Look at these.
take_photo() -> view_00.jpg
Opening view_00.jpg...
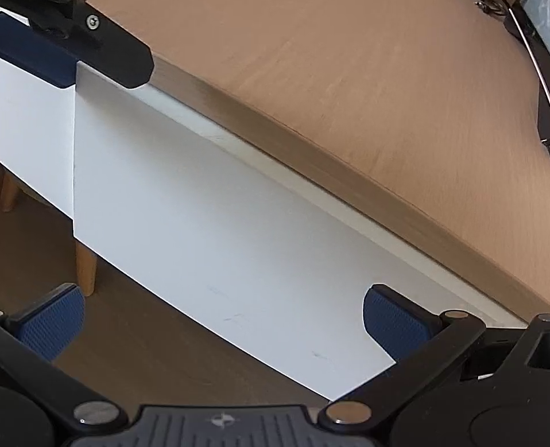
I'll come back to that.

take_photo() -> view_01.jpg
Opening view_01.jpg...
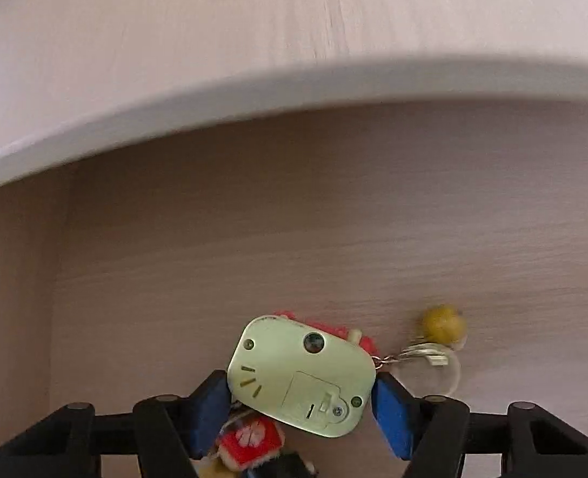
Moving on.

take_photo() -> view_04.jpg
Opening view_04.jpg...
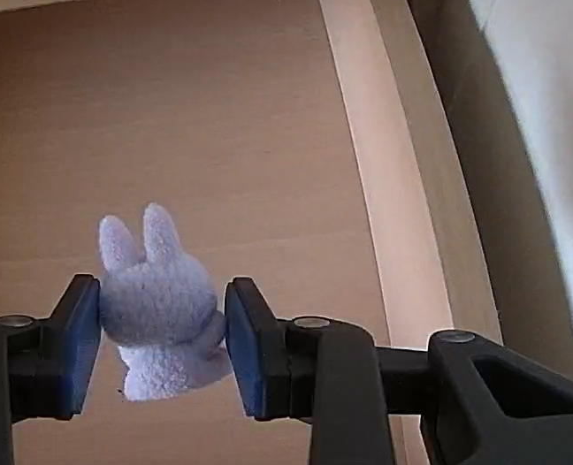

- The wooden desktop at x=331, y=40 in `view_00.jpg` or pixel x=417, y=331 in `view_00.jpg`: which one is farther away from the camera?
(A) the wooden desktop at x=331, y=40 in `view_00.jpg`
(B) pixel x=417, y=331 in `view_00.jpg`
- A
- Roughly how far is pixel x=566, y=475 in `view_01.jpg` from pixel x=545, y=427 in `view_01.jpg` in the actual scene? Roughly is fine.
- 2 cm.
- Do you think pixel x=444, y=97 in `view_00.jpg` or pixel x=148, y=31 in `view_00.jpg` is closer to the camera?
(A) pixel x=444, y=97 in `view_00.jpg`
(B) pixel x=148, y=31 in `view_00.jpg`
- B
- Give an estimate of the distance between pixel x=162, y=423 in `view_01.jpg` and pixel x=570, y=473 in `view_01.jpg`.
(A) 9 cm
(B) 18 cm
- A
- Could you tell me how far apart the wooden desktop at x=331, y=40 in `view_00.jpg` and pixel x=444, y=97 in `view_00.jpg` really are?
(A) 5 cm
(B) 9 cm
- B
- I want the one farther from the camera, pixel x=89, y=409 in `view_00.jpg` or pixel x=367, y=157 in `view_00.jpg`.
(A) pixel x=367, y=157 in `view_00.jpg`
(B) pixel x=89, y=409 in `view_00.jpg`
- A
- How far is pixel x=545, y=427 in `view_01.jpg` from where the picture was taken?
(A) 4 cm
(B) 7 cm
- B
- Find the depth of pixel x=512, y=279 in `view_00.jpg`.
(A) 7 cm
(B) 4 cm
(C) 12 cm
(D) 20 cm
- D
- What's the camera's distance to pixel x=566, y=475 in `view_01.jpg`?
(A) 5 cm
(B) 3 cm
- A
